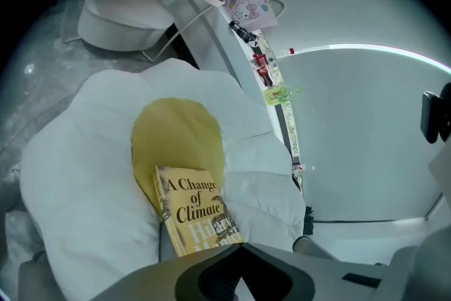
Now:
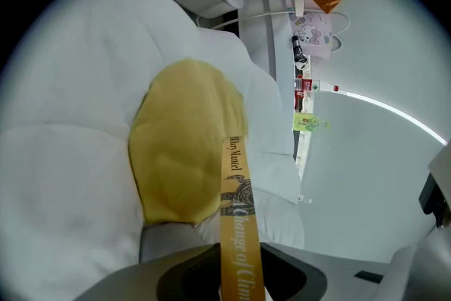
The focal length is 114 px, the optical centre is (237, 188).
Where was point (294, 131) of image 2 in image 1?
[275, 106]
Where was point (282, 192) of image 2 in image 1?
[271, 168]
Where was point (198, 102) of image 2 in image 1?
[165, 133]
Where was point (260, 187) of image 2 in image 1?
[246, 170]
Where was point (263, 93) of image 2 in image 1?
[220, 91]
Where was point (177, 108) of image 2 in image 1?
[153, 144]
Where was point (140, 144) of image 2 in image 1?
[140, 175]
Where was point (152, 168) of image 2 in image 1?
[152, 185]
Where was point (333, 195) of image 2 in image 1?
[336, 155]
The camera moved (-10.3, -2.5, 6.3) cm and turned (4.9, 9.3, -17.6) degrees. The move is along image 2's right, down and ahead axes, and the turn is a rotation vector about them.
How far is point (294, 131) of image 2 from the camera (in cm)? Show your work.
Match in image 1: (275, 106)
Lens distortion: too large to triangulate
Depth by eye ≈ 75.2 cm
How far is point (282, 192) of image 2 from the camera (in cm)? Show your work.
Match in image 1: (271, 168)
Lens distortion: small
With the camera's turn undone = (271, 168) rotated by (-4.9, -9.3, 17.6) degrees = (254, 186)
Parallax in x = 254 − 282 = -28 px
Pixels from centre = 254 − 237 = 17 px
Depth = (focal length × move right − pixels from centre × move ahead) ÷ parallax = (114 × (-10.3) − 17 × 6.3) ÷ (-28) = (-1174.2 − 107.1) ÷ (-28) = -1281.3 ÷ (-28) = 45.8 cm
